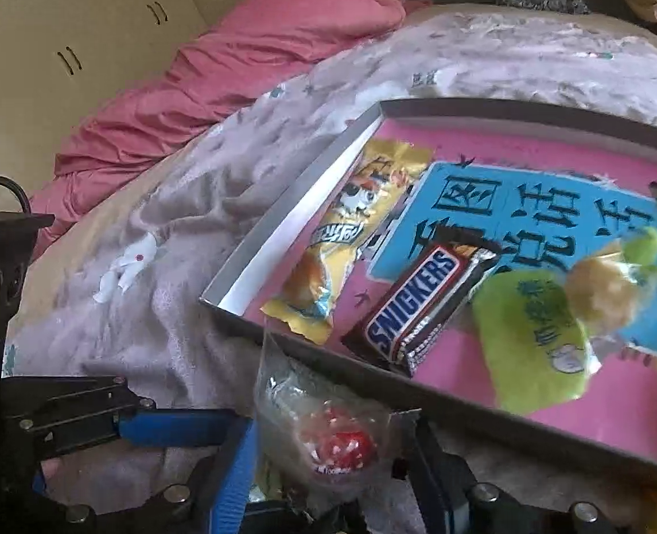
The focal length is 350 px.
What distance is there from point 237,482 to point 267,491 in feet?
0.121

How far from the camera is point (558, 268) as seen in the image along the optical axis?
0.471 ft

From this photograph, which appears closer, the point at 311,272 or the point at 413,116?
the point at 311,272

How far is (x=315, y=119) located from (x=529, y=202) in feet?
0.819

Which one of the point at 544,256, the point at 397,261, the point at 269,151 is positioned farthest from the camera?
the point at 269,151

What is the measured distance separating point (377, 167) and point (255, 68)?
59.6cm

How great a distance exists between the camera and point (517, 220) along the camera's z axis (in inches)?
6.83

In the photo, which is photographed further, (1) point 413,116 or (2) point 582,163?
(1) point 413,116

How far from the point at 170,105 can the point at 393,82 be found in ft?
1.412

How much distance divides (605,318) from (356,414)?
4.00 inches

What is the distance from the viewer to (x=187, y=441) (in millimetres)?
142

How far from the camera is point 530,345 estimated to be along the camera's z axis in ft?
0.383

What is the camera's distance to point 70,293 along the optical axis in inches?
12.44

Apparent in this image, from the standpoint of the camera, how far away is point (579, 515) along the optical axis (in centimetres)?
5.1

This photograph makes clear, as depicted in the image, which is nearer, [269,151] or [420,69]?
[269,151]

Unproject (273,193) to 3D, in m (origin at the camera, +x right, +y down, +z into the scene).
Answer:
(-0.041, -0.057, 0.263)

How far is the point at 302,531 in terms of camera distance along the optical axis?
9.3cm

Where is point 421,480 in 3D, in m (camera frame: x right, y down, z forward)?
(0.025, 0.056, 0.080)

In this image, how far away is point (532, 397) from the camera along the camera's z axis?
0.094 metres

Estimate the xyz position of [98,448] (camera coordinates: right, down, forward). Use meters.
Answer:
(-0.146, 0.105, 0.164)

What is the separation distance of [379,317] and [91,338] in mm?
246

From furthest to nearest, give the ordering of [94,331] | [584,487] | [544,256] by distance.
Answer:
[94,331] → [544,256] → [584,487]

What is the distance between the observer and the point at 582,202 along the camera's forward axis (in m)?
0.165
